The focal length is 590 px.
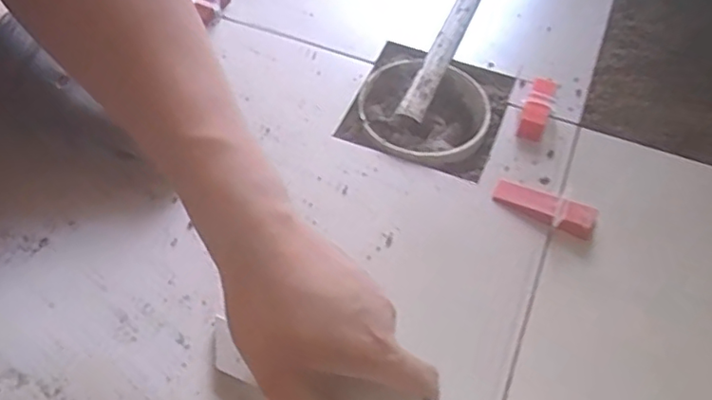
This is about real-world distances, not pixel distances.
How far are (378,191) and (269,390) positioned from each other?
0.191 meters

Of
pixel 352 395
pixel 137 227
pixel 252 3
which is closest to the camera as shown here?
pixel 352 395

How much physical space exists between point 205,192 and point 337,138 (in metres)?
0.196

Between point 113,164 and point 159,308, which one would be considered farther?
point 113,164

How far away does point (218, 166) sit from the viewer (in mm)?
292

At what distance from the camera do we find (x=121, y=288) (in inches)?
15.92

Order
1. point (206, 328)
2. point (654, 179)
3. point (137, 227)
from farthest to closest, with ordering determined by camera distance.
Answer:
point (654, 179) → point (137, 227) → point (206, 328)

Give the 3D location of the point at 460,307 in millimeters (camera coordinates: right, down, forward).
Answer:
(71, 73, 399)

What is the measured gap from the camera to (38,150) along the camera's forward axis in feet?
1.471

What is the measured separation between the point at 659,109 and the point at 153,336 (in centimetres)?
44.3

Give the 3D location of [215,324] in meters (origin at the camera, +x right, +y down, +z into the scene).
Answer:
(-0.093, 0.082, 0.386)

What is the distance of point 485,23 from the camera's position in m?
1.252

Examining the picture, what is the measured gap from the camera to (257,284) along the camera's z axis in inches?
11.53

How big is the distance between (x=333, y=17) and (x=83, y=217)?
0.930ft

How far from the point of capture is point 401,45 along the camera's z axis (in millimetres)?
538

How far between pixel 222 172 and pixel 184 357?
0.489 feet

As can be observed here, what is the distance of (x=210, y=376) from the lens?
1.208 ft

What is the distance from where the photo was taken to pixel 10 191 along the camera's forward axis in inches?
17.28

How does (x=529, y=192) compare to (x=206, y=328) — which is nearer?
(x=206, y=328)

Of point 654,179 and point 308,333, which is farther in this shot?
point 654,179

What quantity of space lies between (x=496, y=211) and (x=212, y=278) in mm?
211

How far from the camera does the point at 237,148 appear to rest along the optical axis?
29.1cm

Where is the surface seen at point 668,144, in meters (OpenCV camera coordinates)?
(0.248, -0.044, 0.466)
